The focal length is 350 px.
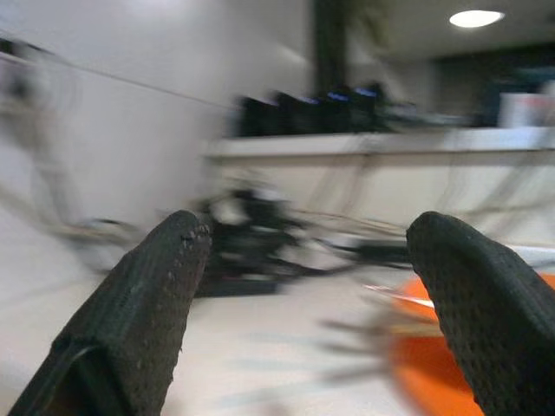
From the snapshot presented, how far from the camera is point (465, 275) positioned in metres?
0.074

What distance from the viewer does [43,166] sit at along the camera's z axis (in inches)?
19.30

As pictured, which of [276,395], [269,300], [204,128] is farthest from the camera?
[204,128]

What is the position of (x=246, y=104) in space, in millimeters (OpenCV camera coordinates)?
(-84, -252, 846)

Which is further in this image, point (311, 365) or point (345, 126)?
point (345, 126)

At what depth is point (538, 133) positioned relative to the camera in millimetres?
559

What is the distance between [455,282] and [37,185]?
56.1 cm

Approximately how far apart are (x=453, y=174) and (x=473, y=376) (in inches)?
25.22

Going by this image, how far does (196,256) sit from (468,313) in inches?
2.53

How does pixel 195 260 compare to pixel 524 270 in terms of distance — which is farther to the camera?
pixel 195 260

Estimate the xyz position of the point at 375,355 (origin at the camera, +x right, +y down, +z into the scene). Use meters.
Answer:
(0.092, 0.144, 0.338)

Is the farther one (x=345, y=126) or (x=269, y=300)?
(x=345, y=126)

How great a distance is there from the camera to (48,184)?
0.501m

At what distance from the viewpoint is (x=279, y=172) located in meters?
0.804

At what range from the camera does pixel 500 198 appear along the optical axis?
615 mm

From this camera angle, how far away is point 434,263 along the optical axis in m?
0.087

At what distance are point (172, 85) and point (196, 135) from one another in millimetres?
122

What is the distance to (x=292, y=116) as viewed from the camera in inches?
32.41

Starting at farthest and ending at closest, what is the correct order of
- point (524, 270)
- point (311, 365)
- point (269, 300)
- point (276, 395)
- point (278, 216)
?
point (278, 216) → point (269, 300) → point (311, 365) → point (276, 395) → point (524, 270)

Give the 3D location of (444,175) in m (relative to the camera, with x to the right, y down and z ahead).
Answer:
(0.305, -0.061, 0.651)

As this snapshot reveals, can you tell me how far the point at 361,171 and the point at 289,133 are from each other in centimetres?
20.2

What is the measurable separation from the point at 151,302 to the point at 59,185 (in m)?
0.548

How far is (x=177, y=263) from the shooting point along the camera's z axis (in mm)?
76
